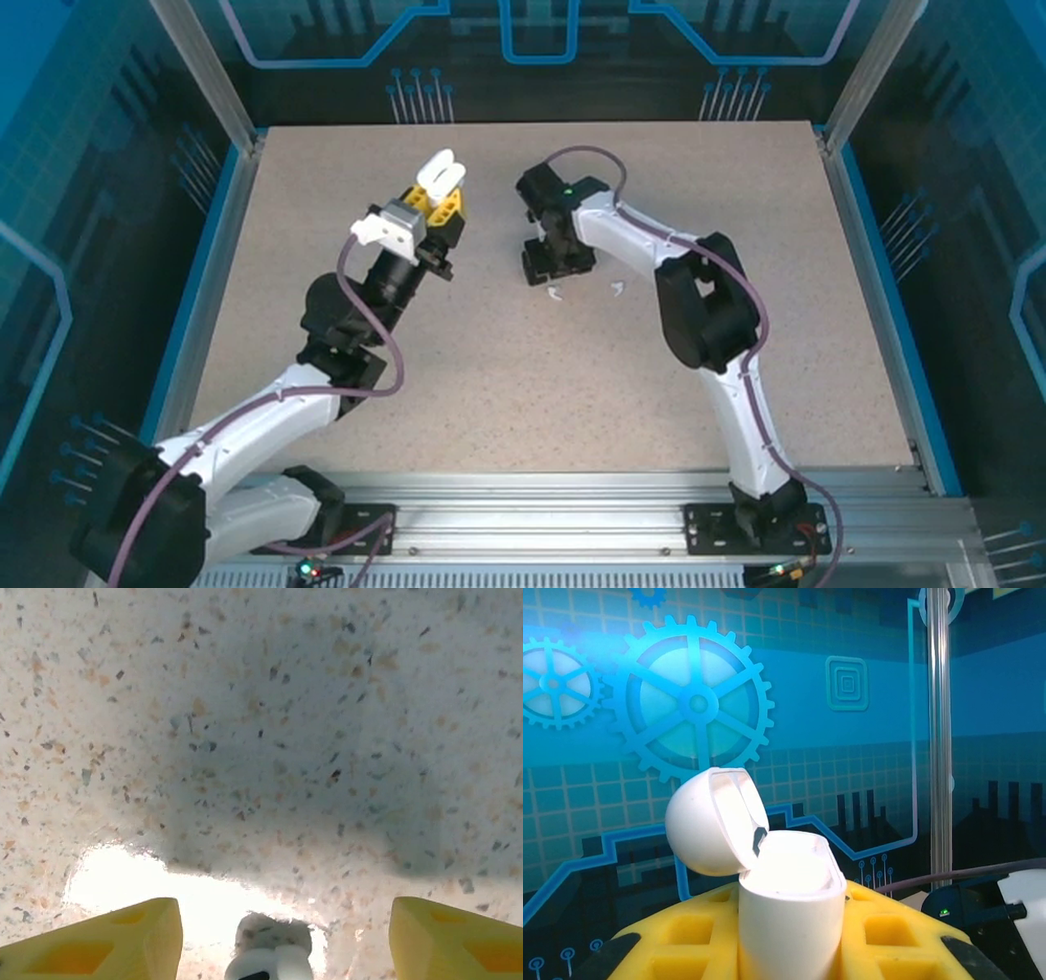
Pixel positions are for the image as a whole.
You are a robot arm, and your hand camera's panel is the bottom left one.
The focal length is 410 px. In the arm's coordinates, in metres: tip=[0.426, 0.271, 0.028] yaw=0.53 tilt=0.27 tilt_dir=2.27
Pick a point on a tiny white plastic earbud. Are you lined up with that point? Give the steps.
Tiny white plastic earbud: pixel (268, 974)
Spot straight below the gripper: (286, 886)
Gap right in the picture ~ -0.004 m
Gap up in the picture ~ -0.019 m
Picture right, in the arm's axes = (cos(yaw), sin(yaw)) = (cos(0.53), sin(0.53)) = (0.863, 0.506)
Picture up, in the arm's axes = (-sin(yaw), cos(yaw)) = (-0.506, 0.863)
Move = gap right * picture right + gap up * picture up = -0.004 * (0.863, 0.506) + (-0.019) * (-0.506, 0.863) = (0.006, -0.018) m
Target = tip + move = (0.426, 0.271) + (0.006, -0.018) = (0.432, 0.253) m
Distance to move = sqrt(0.006**2 + (-0.018)**2) = 0.019 m
Lined up (within 0.02 m)? 0.019 < 0.02, so yes
